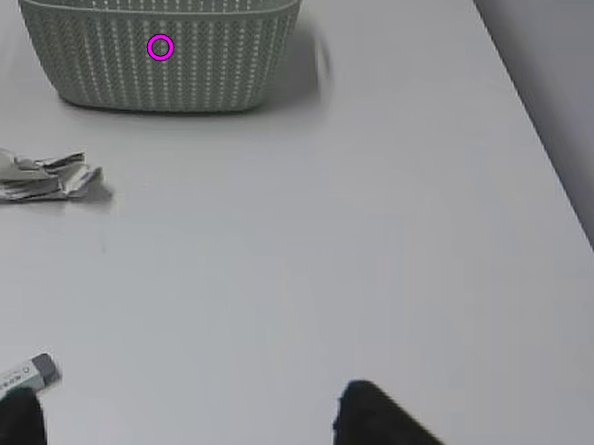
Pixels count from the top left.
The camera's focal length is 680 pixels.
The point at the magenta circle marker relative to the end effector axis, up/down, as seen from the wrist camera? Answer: 1.4 inches up.
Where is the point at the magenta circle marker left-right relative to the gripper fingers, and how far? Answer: Approximately 0.6 inches to the left.
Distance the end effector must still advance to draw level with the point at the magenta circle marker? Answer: Roughly 15.6 inches.
